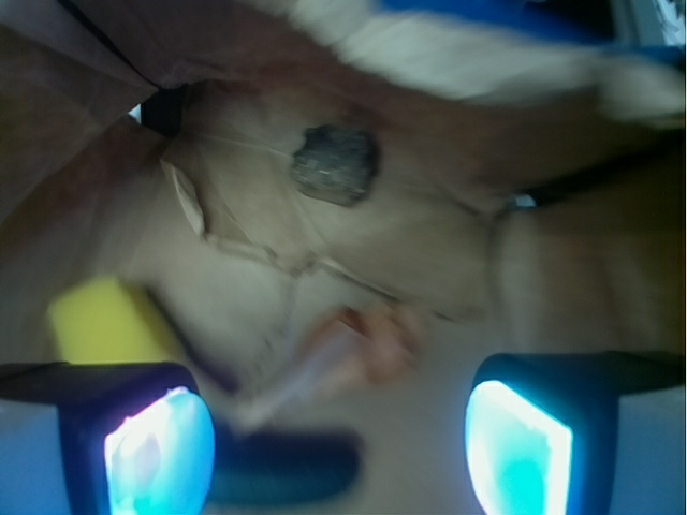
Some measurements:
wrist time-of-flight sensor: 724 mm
The spot at column 360, row 349 vs point column 430, row 424, which is nearer the lens?
The spot at column 360, row 349 is nearer the lens.
Can you measure the rock at column 335, row 163 to the spot at column 360, row 349?
Close to 0.072 meters.
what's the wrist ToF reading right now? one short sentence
The wrist time-of-flight sensor reads 724 mm.
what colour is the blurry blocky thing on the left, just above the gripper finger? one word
Yellow
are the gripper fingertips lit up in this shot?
Yes, both fingertips are glowing.
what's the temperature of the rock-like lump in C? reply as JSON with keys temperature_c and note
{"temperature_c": null, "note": "can't tell temperature from a photo"}
